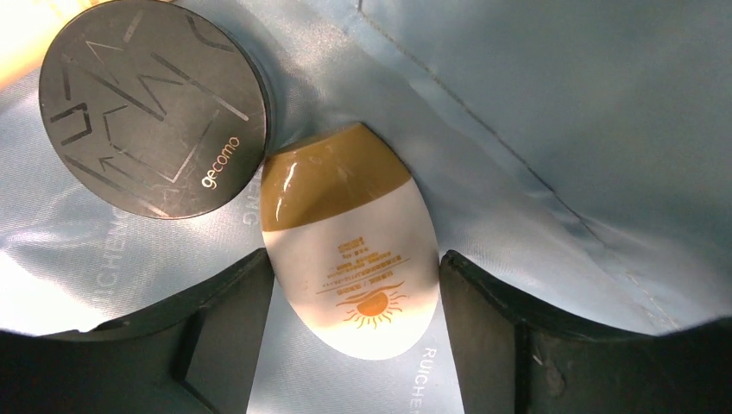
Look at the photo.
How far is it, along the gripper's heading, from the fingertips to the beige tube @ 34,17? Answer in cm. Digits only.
2.2
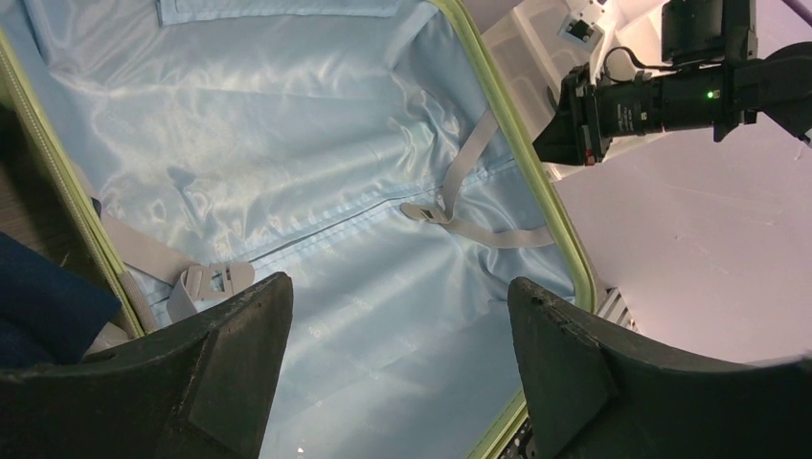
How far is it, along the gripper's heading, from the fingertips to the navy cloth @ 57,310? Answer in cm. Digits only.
0.6
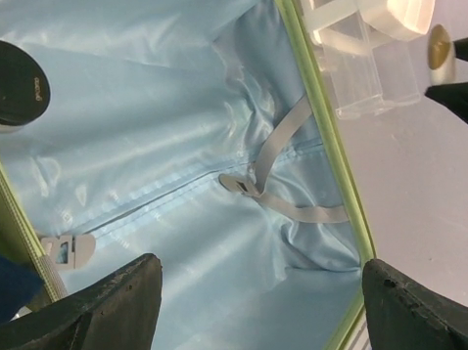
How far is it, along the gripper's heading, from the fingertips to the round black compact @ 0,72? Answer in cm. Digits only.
18.7
